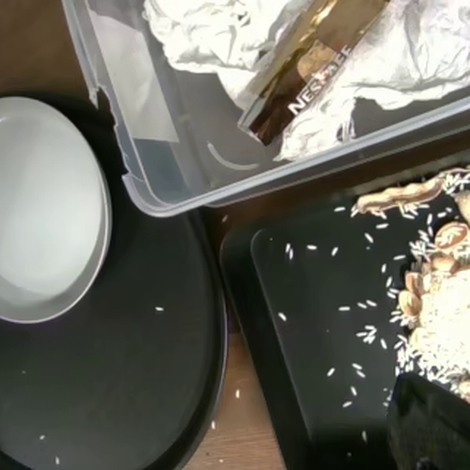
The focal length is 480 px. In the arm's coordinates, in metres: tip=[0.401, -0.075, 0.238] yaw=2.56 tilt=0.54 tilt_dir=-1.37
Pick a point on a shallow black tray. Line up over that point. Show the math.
Shallow black tray: at (297, 287)
Going straight down, the gripper lands at: (317, 255)
Error right in the image ≈ -0.012 m
Error up in the image ≈ -0.022 m
Image right, in the arm's axes = (cos(yaw), sin(yaw)) = (cos(2.56), sin(2.56)) = (-0.836, 0.549)
Image up, in the arm's axes = (-sin(yaw), cos(yaw)) = (-0.549, -0.836)
Move = error right * image right + error up * image up = -0.012 * (-0.836, 0.549) + (-0.022) * (-0.549, -0.836) = (0.022, 0.012) m
Goal = tip + move = (0.401, -0.075) + (0.022, 0.012) = (0.423, -0.063) m
Length of the move = sqrt(0.022^2 + 0.012^2) = 0.025 m
Lined up to begin with (within 0.02 m)? 0.025 >= 0.02, so no
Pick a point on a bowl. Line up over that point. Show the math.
Bowl: at (21, 199)
Going straight down, the gripper lands at: (317, 255)
Error right in the image ≈ -0.248 m
Error up in the image ≈ 0.035 m
Image right, in the arm's axes = (cos(yaw), sin(yaw)) = (cos(2.56), sin(2.56)) = (-0.836, 0.549)
Image up, in the arm's axes = (-sin(yaw), cos(yaw)) = (-0.549, -0.836)
Move = error right * image right + error up * image up = -0.248 * (-0.836, 0.549) + 0.035 * (-0.549, -0.836) = (0.188, -0.165) m
Goal = tip + move = (0.401, -0.075) + (0.188, -0.165) = (0.589, -0.240) m
Length of the move = sqrt(0.188^2 + (-0.165)^2) = 0.250 m
Lined up to begin with (within 0.02 m)? 0.250 >= 0.02, so no
